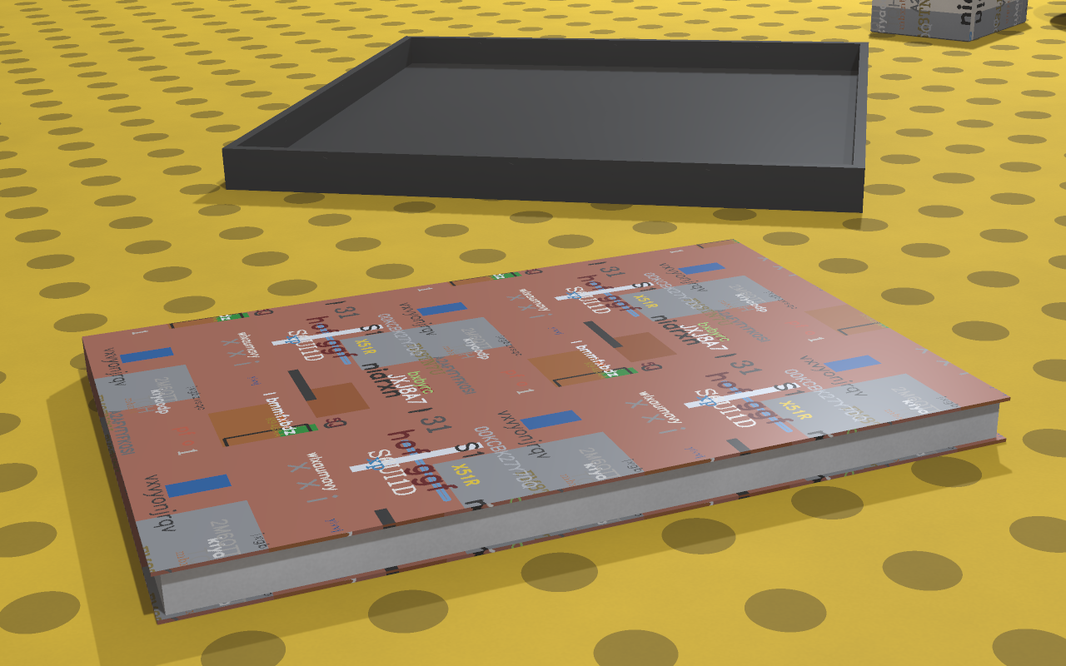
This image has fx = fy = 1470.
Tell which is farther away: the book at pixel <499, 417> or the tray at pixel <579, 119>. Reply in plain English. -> The more distant is the tray.
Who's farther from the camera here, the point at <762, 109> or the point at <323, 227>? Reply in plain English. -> The point at <762, 109> sits farther back.
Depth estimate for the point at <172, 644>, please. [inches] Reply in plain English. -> 11.9 inches.
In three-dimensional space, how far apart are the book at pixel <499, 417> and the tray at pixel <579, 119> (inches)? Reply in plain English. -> Estimated: 14.5 inches.
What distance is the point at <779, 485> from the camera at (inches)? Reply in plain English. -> Close to 14.2 inches.
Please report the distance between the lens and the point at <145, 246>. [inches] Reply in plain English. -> I'd say 21.9 inches.
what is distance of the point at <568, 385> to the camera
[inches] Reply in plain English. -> Approximately 15.4 inches.
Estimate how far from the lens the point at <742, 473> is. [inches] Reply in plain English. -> It's about 14.0 inches away.
